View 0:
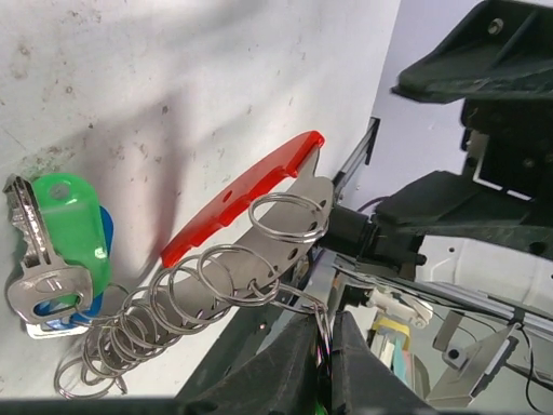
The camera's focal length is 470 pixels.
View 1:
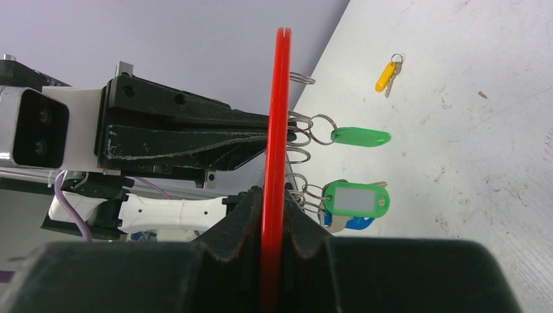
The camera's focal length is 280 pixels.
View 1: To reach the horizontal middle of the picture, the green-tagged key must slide left.
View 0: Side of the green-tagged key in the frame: left.
